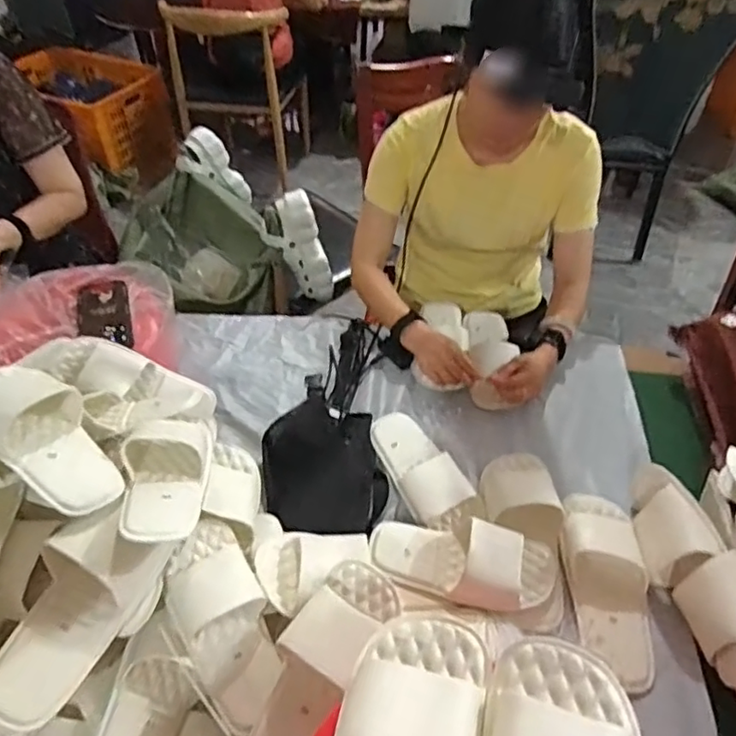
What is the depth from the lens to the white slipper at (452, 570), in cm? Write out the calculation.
Opposite edges: (376, 528), (552, 591)
Physical span across the view ≈ 23.9 cm
Span in the image = √((552 - 376)² + (591 - 528)²) = 187 px
Focal length ≈ 610 px
Depth = focal length · physical span / span in the image = 610 · 23.9 / 187 = 78.0 cm
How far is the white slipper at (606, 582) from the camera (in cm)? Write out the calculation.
Opposite edges: (586, 494), (632, 695)
Physical span across the view ≈ 26.4 cm
Span in the image = √((632 - 586)² + (695 - 494)²) = 206 px
Depth = focal length · physical span / span in the image = 610 · 26.4 / 206 = 78.2 cm
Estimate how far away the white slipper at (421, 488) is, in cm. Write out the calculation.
Opposite edges: (375, 421), (467, 545)
Physical span across the view ≈ 22.6 cm
Span in the image = √((467 - 375)² + (545 - 421)²) = 154 px
Depth = focal length · physical span / span in the image = 610 · 22.6 / 154 = 89.5 cm
